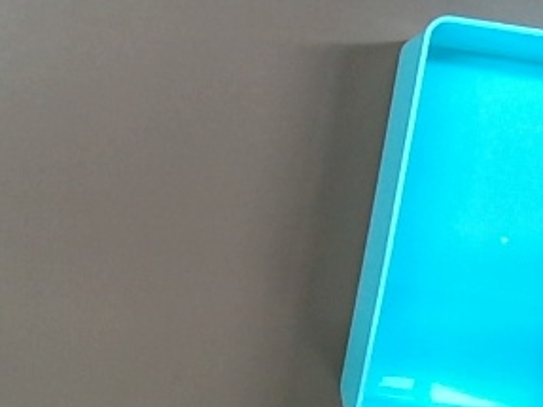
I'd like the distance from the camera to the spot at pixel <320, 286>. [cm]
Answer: 61.2
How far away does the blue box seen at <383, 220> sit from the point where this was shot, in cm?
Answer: 54.2
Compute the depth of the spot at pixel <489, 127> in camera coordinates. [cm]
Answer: 59.6
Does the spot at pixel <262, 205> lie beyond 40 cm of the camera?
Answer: yep
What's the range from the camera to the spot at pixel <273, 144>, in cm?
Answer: 59.0
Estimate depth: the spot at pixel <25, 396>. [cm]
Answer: 61.0
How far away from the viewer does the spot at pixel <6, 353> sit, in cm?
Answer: 60.3
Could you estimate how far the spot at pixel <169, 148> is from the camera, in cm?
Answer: 58.4
